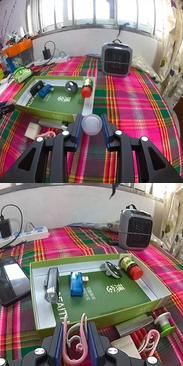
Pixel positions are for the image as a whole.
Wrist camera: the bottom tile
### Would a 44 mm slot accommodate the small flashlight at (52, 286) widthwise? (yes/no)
Yes

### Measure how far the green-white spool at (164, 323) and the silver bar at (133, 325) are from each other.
56 mm

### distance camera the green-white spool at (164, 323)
169 mm

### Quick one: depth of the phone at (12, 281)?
253 mm

